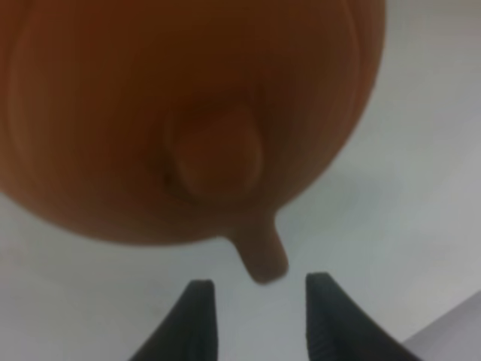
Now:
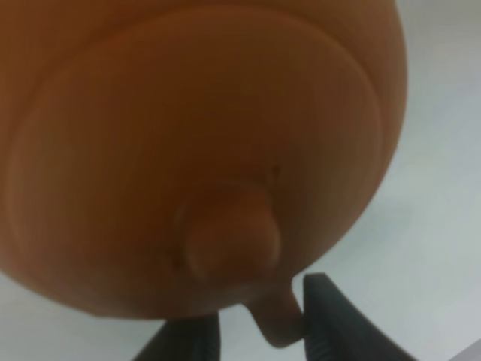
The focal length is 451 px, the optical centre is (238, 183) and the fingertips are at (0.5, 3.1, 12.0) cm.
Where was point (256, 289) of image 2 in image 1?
[240, 217]
